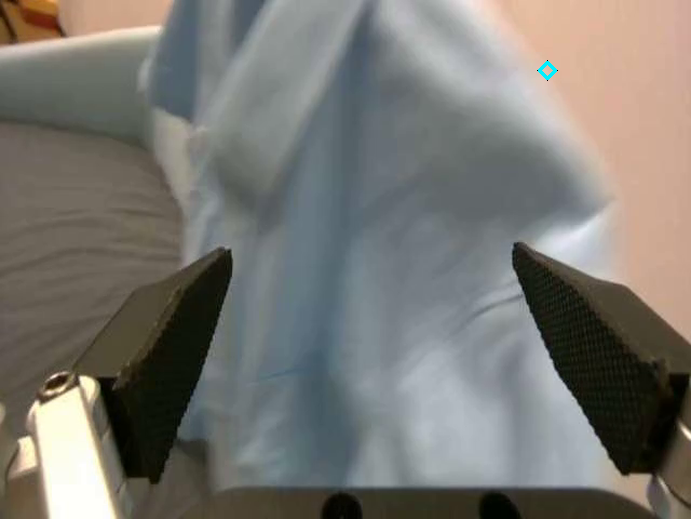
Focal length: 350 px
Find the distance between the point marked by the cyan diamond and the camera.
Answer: 57.4 cm
